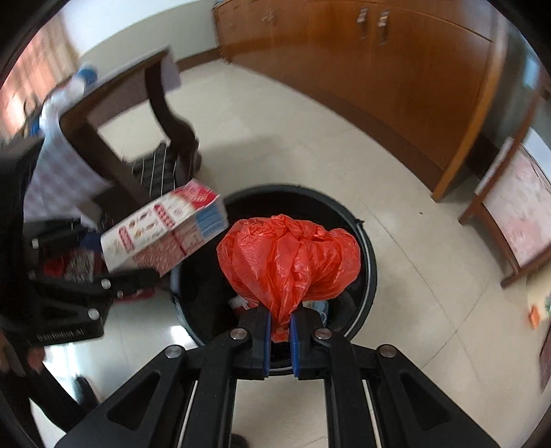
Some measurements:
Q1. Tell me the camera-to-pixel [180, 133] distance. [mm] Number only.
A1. 574

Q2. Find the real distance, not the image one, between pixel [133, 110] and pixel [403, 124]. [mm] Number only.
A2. 2022

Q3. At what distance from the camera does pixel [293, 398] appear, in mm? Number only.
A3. 336

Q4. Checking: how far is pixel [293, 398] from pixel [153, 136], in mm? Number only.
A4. 1283

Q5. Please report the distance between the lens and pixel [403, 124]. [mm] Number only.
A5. 531

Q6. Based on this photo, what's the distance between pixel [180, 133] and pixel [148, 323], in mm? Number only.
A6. 572

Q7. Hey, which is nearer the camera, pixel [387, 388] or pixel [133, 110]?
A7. pixel [387, 388]

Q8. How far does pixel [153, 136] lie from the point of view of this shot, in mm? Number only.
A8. 926

